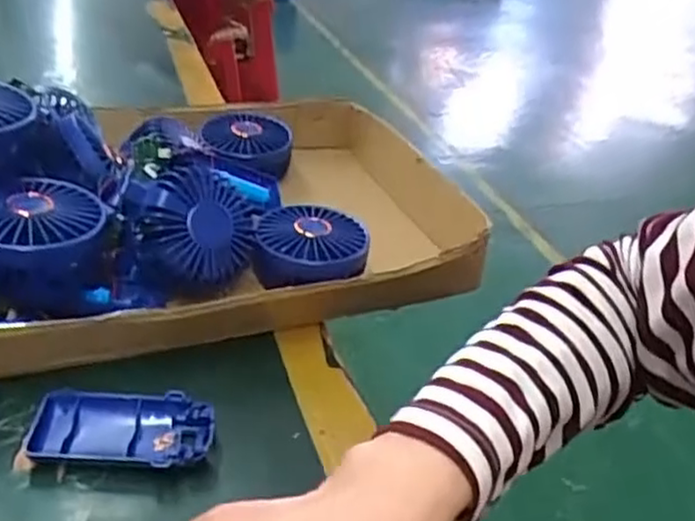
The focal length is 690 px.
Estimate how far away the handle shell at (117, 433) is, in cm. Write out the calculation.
Edges: (28, 428), (215, 428)
Physical size ~ 10.4 cm
Size in pixels = 215 - 28 = 187 px
Depth = focal length * physical size / size in pixels = 690 * 10.4 / 187 = 38.4 cm
